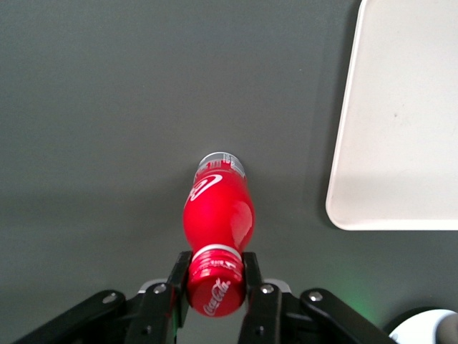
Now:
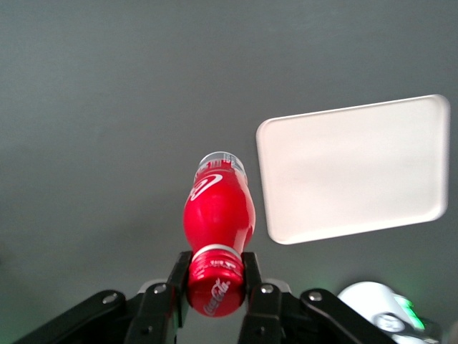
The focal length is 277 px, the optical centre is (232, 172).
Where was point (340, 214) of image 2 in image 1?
[438, 197]
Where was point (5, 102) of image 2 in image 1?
out of view
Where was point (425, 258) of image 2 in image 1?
out of view
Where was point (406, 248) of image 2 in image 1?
out of view
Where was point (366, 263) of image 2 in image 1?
[442, 280]
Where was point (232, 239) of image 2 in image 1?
moved
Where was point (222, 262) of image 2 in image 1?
moved
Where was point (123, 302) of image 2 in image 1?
on the gripper
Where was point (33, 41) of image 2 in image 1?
out of view
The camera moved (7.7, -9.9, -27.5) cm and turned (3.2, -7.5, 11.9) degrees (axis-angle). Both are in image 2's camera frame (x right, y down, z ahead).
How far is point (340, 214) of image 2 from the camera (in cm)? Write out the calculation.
Same point in image 1: (438, 197)
Lens distortion: small
Without the rotation = (438, 197) rotated by (-3.2, 7.5, -11.9) degrees = (504, 164)
Disparity in x = 504 − 340 = 164 px
Pixels from centre = 504 − 232 = 272 px
Depth = (focal length × move right − pixels from centre × move ahead) / disparity = (277 × 7.7 − 272 × (-27.5)) / 164 = (2132.9 − (-7480)) / 164 = 9612.9 / 164 = 58.6 cm
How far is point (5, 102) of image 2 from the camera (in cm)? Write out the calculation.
Same point in image 1: out of view, so can't triangulate
Depth ≈ 50.0 cm
